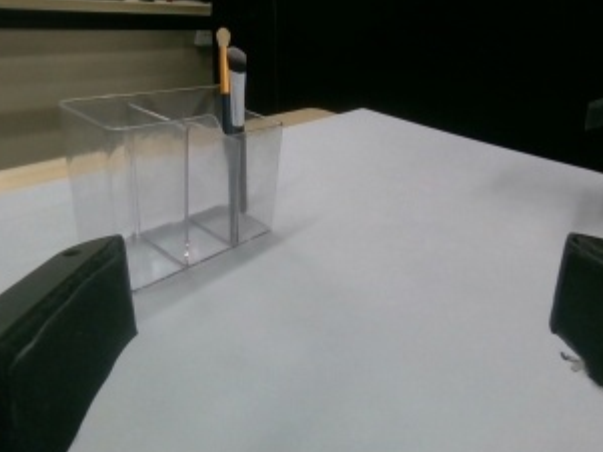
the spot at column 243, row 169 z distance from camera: 28.1 cm
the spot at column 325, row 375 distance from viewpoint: 21.8 cm
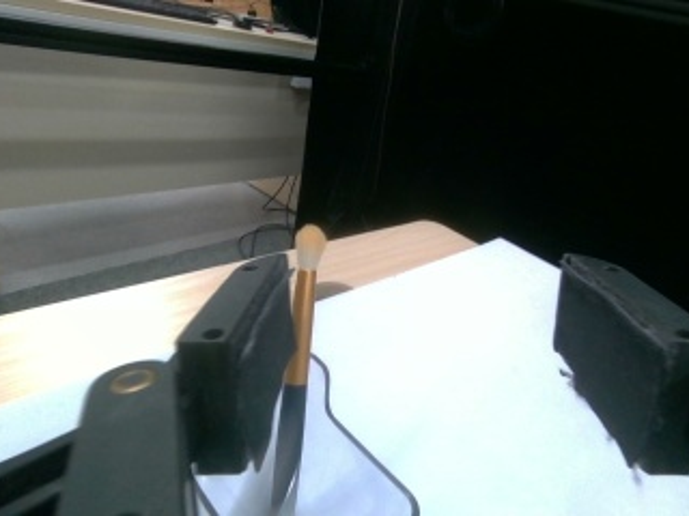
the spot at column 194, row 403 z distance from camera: 7.2 cm
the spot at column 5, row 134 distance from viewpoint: 113.4 cm
